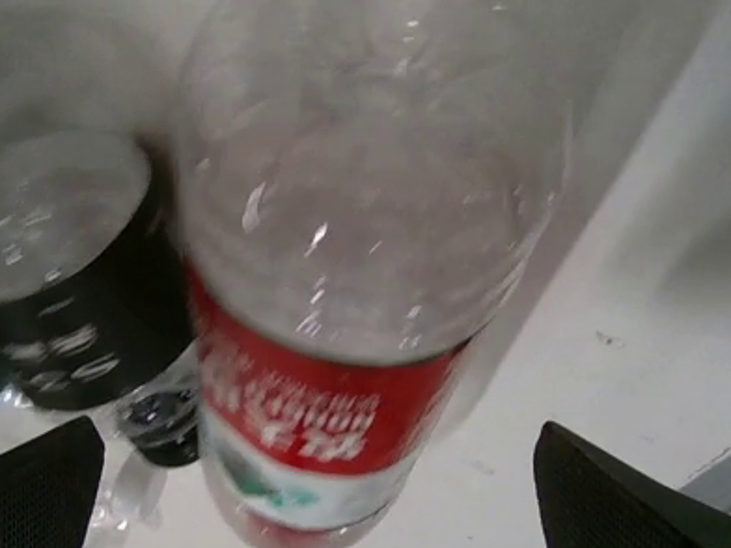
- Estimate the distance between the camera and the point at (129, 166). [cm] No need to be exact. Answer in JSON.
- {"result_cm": 18}
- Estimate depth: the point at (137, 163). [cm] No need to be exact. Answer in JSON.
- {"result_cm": 18}
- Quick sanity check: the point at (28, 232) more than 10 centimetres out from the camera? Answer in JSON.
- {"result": true}
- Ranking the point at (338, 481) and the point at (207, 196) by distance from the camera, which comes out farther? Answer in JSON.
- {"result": "point at (338, 481)"}
